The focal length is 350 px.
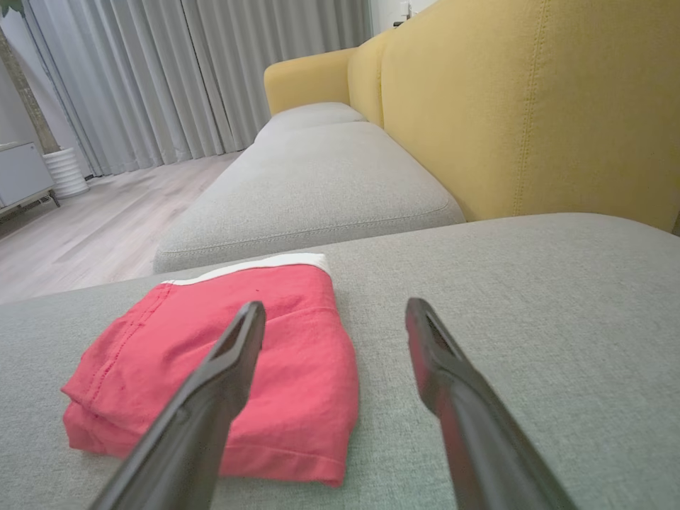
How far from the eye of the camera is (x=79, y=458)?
182 millimetres

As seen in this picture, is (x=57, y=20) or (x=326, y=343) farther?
(x=57, y=20)

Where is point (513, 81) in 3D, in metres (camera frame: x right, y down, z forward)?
(0.240, -0.239, 0.502)

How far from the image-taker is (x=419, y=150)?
966mm

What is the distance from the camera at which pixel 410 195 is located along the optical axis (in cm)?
61.6

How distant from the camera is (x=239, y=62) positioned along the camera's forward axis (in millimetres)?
3225

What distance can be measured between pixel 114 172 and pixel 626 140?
13.337 feet

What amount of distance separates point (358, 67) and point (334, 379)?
204.7 centimetres

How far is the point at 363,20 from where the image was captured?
3.172m

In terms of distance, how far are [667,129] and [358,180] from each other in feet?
1.522

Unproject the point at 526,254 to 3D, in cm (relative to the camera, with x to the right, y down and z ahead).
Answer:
(17.3, 0.0, 32.8)

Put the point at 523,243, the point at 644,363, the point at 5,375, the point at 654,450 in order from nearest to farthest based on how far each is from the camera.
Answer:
the point at 654,450 → the point at 644,363 → the point at 5,375 → the point at 523,243

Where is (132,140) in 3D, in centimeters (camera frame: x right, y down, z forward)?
(-201.6, -110.9, 339.4)

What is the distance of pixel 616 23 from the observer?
1.434 ft

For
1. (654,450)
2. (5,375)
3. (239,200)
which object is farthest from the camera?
(239,200)

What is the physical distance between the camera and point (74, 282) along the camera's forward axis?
1.329 m

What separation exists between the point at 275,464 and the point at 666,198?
68.6 cm

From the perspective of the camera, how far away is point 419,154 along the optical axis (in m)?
0.967

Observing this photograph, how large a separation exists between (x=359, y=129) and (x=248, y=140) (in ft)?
8.306

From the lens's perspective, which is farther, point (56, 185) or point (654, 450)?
point (56, 185)

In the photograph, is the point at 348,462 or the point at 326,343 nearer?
the point at 348,462

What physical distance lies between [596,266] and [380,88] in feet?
4.563

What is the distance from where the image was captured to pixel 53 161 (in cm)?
266.3
